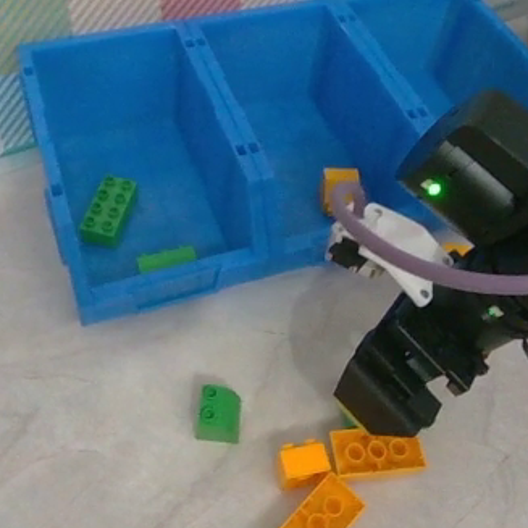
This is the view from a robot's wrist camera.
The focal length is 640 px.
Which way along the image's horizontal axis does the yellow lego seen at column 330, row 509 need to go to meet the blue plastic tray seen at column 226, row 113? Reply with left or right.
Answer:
left
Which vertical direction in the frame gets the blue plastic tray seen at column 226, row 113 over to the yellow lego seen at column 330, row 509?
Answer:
down
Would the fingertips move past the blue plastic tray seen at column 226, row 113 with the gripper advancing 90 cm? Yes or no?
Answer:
Yes
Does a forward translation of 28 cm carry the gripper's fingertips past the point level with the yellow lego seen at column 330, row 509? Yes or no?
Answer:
Yes
